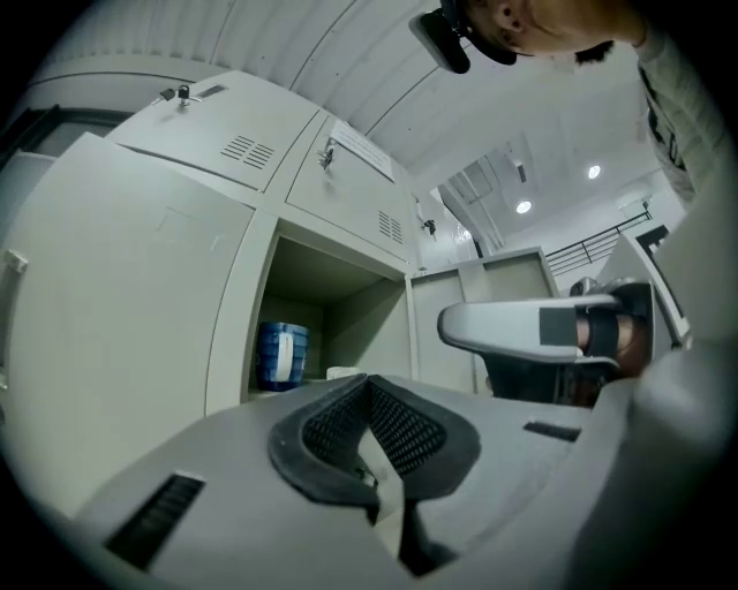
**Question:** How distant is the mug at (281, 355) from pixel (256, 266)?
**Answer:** Going straight from pixel (256, 266) to the mug at (281, 355) covers 104 mm.

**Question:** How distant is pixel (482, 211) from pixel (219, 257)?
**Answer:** Going straight from pixel (219, 257) to pixel (482, 211) covers 5875 mm.

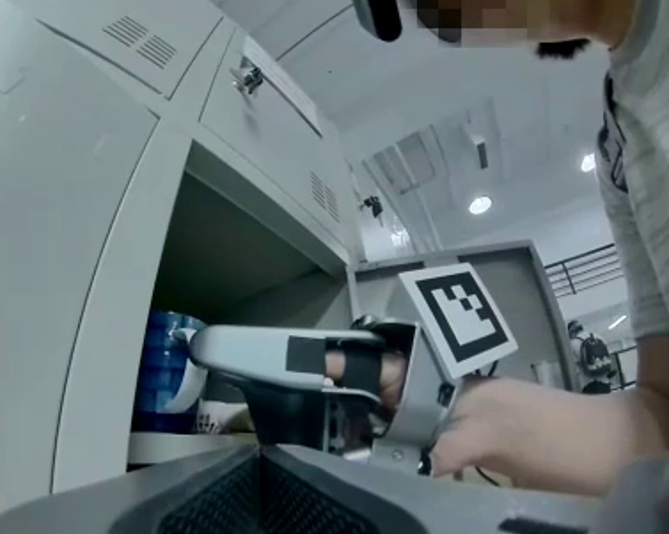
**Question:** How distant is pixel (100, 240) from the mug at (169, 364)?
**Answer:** Going straight from the mug at (169, 364) to pixel (100, 240) covers 103 mm.

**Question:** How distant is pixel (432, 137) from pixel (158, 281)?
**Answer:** Going straight from pixel (158, 281) to pixel (432, 137) covers 4964 mm.

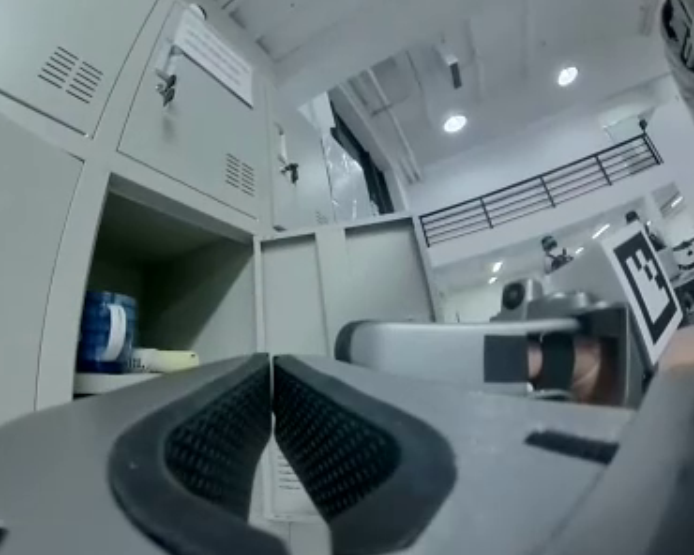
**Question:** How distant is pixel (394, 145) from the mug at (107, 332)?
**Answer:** Going straight from the mug at (107, 332) to pixel (394, 145) covers 6167 mm.

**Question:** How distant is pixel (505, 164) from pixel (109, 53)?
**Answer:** Going straight from pixel (109, 53) to pixel (505, 164) covers 6880 mm.

